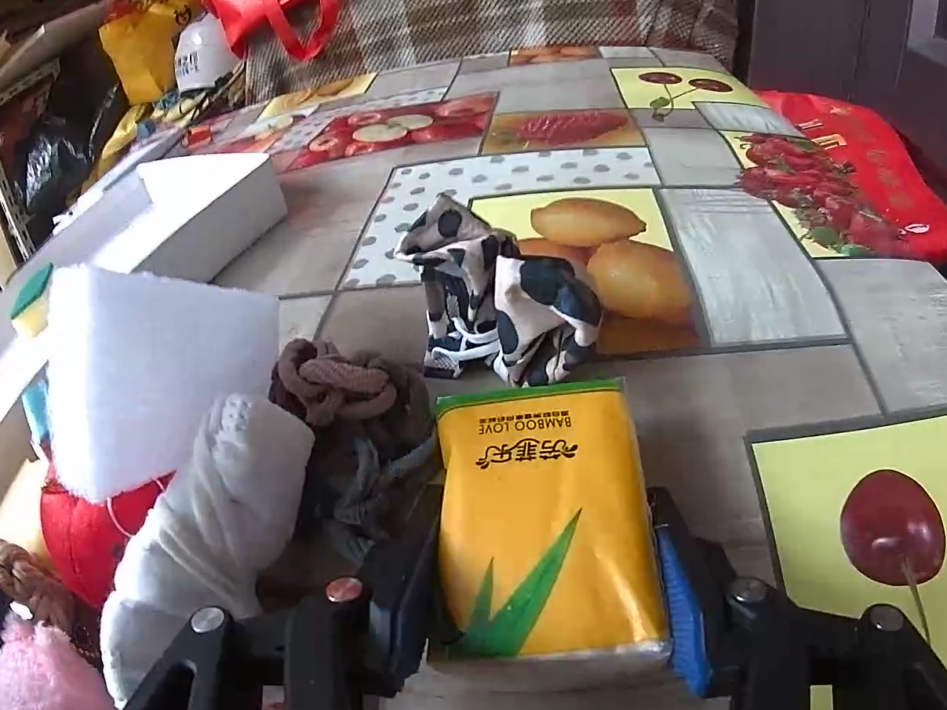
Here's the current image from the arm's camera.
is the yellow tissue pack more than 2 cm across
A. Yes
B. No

A.

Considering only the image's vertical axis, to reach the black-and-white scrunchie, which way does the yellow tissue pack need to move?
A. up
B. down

A.

